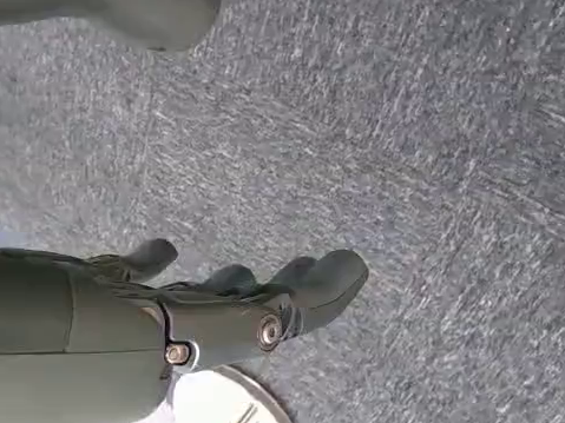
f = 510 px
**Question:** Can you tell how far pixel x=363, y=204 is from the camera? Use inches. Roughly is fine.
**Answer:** 26 in

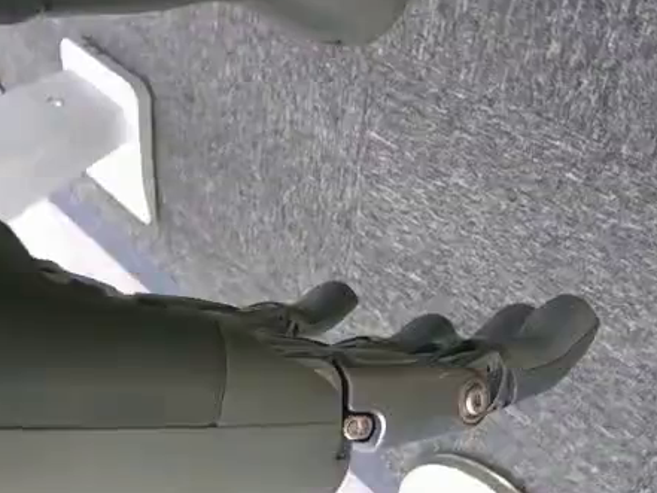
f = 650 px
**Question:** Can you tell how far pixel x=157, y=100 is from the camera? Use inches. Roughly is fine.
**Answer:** 43 in

